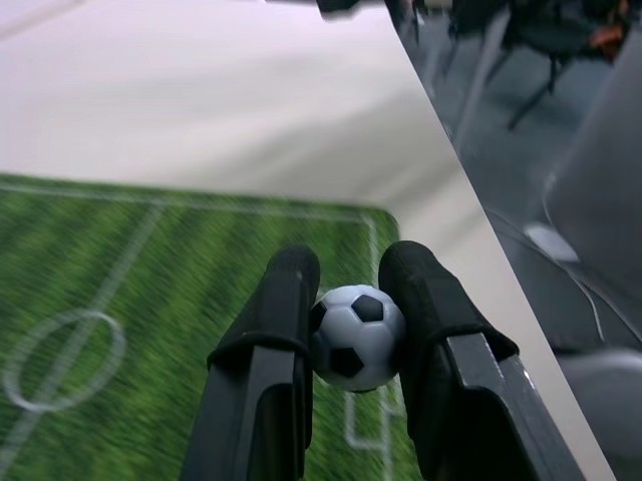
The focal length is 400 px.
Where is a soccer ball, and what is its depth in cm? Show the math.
Position in the image: (357, 325)
Edges: (357, 286), (357, 391)
Size in the image = 391 - 286 = 105 px
Actual size ≈ 2.1 cm
Depth = focal length * actual size / size in the image = 400 * 2.1 / 105 = 8.0 cm
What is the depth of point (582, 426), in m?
0.12
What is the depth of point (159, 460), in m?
0.11
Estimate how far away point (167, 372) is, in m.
0.12
